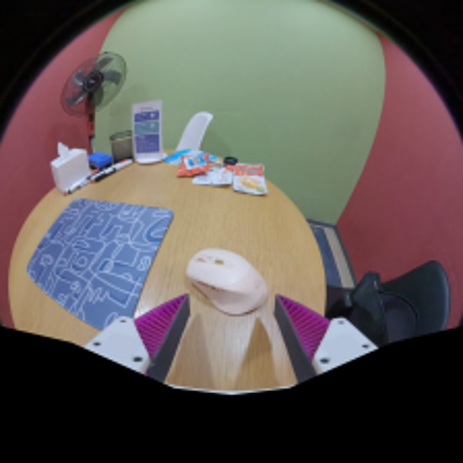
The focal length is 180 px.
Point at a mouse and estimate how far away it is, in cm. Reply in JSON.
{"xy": [228, 282], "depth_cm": 20.3}
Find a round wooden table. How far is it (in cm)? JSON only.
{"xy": [145, 176], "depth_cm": 43.4}
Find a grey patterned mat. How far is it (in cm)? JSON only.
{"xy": [104, 253], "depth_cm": 23.9}
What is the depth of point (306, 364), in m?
0.07
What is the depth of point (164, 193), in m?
0.38
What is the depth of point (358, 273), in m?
1.14
